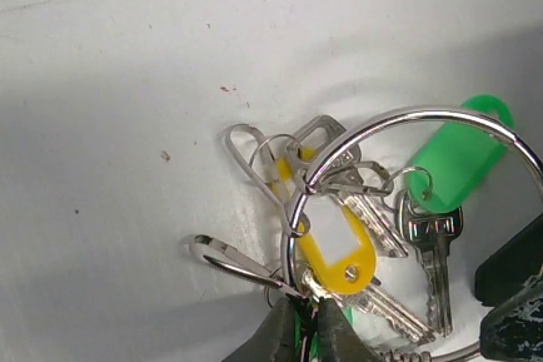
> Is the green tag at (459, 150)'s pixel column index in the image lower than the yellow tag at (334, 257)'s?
No.
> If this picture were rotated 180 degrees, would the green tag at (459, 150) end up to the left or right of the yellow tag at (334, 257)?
Left.
